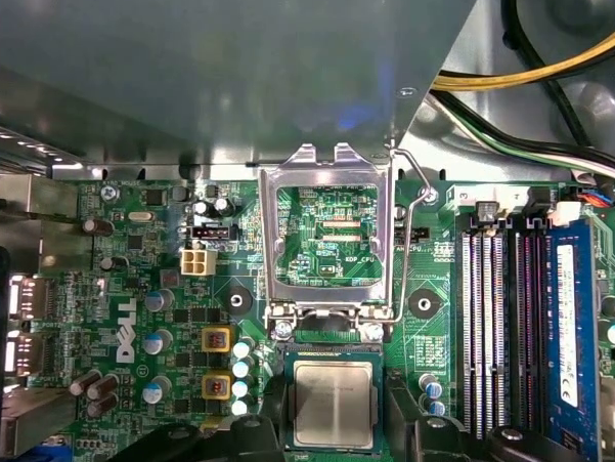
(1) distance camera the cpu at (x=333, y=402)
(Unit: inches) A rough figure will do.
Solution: 6 in.
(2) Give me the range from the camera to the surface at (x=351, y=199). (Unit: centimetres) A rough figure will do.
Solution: 16 cm.
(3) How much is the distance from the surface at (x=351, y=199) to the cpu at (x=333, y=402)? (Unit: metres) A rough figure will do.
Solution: 0.08 m.
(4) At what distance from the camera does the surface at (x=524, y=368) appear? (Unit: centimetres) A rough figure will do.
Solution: 15 cm.
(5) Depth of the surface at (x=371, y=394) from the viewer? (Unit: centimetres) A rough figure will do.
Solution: 15 cm.
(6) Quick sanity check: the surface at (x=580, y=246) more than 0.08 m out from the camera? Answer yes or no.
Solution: Yes.
